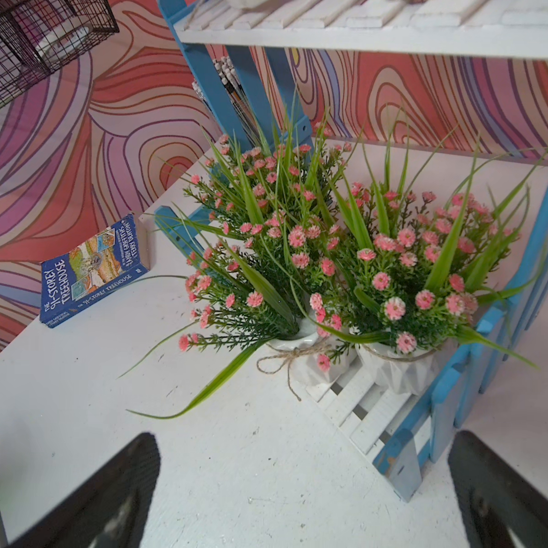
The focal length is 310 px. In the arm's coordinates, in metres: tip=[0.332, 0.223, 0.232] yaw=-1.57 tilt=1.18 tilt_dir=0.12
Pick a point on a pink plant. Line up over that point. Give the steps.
Pink plant: pixel (396, 309)
Spot straight below the gripper: (380, 515)
Error right in the image ≈ 0.036 m
Error up in the image ≈ 0.071 m
Image right, in the arm's axes = (cos(yaw), sin(yaw)) = (cos(-1.57), sin(-1.57)) = (0.001, -1.000)
Image up, in the arm's axes = (-sin(yaw), cos(yaw)) = (1.000, 0.001)
Move = error right * image right + error up * image up = 0.036 * (0.001, -1.000) + 0.071 * (1.000, 0.001) = (0.071, -0.036) m
Goal = tip + move = (0.332, 0.223) + (0.071, -0.036) = (0.403, 0.187) m
Length of the move = sqrt(0.071^2 + (-0.036)^2) = 0.080 m
Lined up before the move (within 0.02 m)? 0.080 >= 0.02, so no
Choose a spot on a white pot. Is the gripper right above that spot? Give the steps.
White pot: pixel (402, 375)
Spot straight below the gripper: (380, 515)
Error right in the image ≈ 0.036 m
Error up in the image ≈ 0.080 m
Image right, in the arm's axes = (cos(yaw), sin(yaw)) = (cos(-1.57), sin(-1.57)) = (0.001, -1.000)
Image up, in the arm's axes = (-sin(yaw), cos(yaw)) = (1.000, 0.001)
Move = error right * image right + error up * image up = 0.036 * (0.001, -1.000) + 0.080 * (1.000, 0.001) = (0.080, -0.036) m
Goal = tip + move = (0.332, 0.223) + (0.080, -0.036) = (0.412, 0.187) m
Length of the move = sqrt(0.080^2 + (-0.036)^2) = 0.088 m
Lined up (within 0.02 m)? 0.088 >= 0.02, so no
